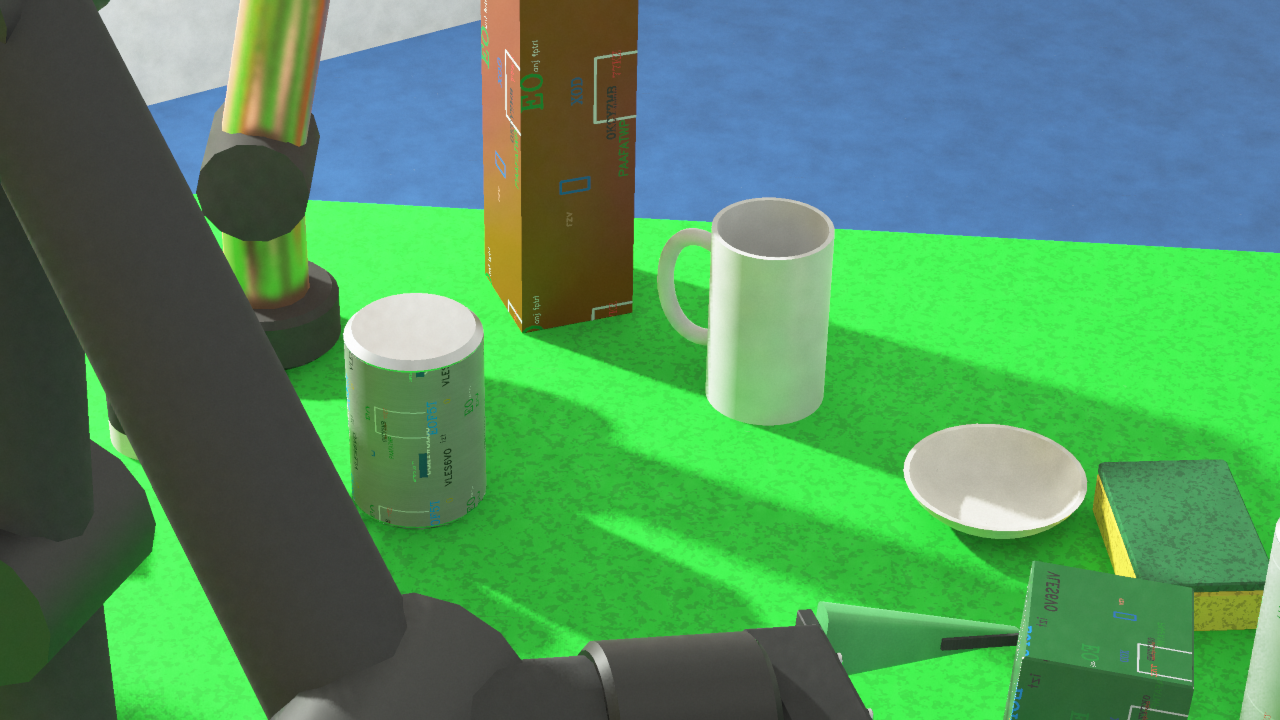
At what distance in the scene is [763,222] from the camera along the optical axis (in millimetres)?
1520

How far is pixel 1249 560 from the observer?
4.485ft

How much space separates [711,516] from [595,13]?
29.4cm

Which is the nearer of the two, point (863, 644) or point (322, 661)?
point (322, 661)

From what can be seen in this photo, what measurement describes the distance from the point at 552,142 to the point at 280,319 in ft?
0.621

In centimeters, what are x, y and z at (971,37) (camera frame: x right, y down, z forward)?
(51.1, -49.8, 406.8)

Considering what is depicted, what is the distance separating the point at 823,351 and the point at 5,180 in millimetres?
677

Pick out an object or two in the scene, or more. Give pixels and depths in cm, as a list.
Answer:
- sponge [1184, 535]: 138.4 cm
- bowl [995, 480]: 147.1 cm

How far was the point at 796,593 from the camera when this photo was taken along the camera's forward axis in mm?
1389

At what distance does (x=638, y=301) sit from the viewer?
5.341ft

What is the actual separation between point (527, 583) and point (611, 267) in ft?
0.879

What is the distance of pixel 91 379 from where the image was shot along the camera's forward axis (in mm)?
1545

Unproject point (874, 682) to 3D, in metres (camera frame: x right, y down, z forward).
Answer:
(0.118, 0.163, 1.330)

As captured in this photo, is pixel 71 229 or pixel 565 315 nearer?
pixel 71 229

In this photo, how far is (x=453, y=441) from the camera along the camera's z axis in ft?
4.598

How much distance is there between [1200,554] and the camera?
1370mm

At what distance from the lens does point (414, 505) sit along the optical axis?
55.74 inches

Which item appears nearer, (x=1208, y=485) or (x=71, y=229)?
(x=71, y=229)
